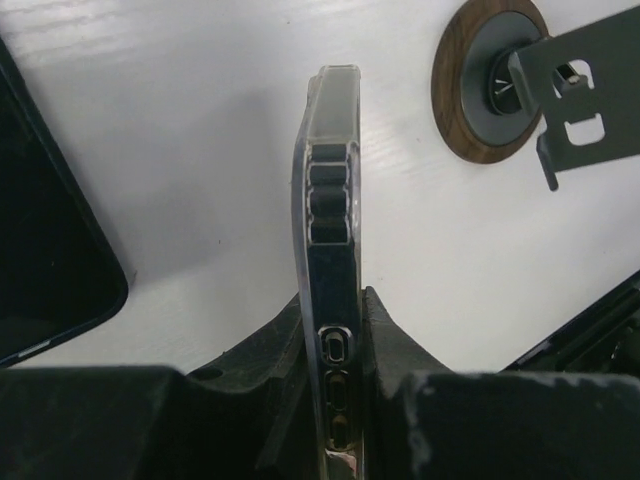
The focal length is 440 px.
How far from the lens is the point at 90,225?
0.163m

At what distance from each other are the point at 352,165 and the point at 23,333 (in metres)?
0.149

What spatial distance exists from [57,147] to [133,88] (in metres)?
0.033

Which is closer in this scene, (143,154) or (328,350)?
(328,350)

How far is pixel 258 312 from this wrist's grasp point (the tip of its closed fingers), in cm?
7.8

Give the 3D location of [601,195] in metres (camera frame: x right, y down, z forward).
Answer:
(0.230, -0.036, 0.335)

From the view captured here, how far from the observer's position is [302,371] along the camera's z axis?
0.277 feet

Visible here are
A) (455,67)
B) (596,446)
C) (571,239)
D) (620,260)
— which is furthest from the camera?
(620,260)

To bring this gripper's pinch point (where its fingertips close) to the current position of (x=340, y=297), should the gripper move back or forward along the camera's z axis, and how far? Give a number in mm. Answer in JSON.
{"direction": "back", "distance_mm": 73}

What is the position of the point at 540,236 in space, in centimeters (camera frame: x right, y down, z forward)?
(16.5, -0.3, 31.0)

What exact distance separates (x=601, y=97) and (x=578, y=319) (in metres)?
0.265

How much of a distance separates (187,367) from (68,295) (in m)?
0.064

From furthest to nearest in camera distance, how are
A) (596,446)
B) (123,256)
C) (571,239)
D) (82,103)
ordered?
(571,239), (123,256), (82,103), (596,446)

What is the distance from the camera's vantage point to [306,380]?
0.088 metres

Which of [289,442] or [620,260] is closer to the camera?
[289,442]

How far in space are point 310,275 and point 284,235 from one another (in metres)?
0.136

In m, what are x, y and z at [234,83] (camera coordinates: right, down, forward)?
(-0.034, -0.063, 0.178)

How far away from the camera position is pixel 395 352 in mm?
86

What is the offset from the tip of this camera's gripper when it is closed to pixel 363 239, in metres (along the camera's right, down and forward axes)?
(0.016, -0.018, 0.083)

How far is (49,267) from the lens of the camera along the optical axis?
0.524 ft

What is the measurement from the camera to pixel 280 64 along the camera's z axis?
7.26 inches

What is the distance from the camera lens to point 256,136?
18.9cm

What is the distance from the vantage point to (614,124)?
18.2 centimetres

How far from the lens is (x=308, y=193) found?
70mm

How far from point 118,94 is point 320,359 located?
0.430 ft

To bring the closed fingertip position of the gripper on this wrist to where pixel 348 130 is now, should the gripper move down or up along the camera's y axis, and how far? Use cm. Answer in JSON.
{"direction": "up", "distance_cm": 3.7}

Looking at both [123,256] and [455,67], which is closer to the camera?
[123,256]
